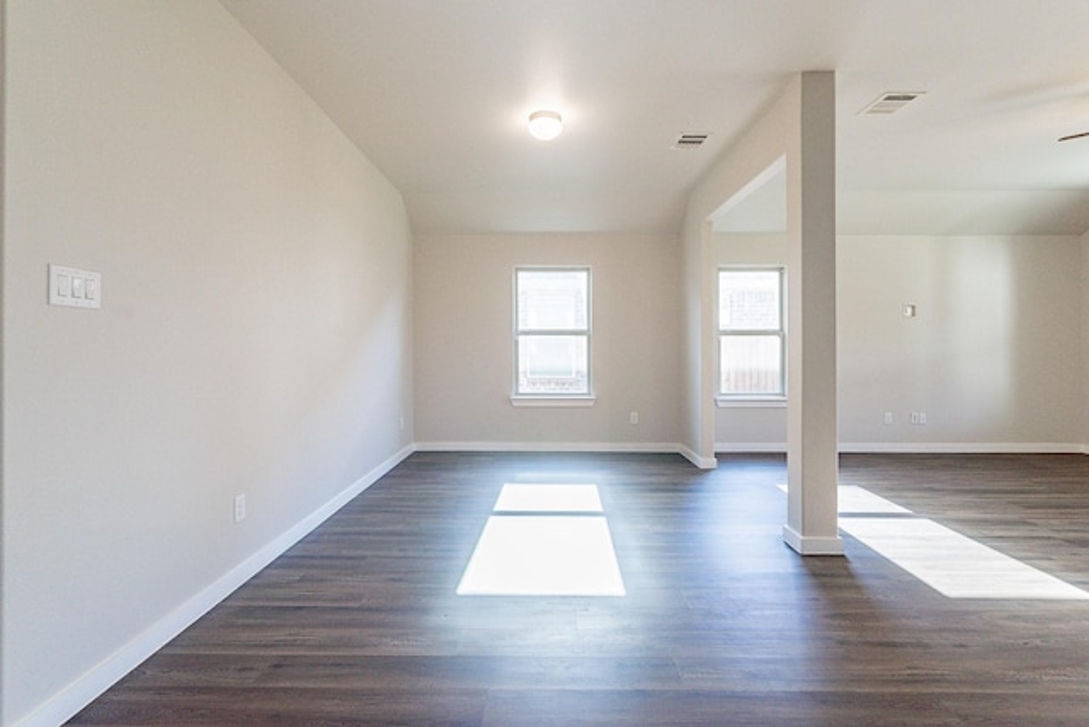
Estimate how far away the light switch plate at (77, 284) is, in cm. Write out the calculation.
Endpoints: (47, 287), (101, 287)
Physical size: about 16.1 cm
Size in the image = 101 - 47 = 54 px
Focal length: about 540 px
Depth = focal length * physical size / size in the image = 540 * 16.1 / 54 = 161.0 cm
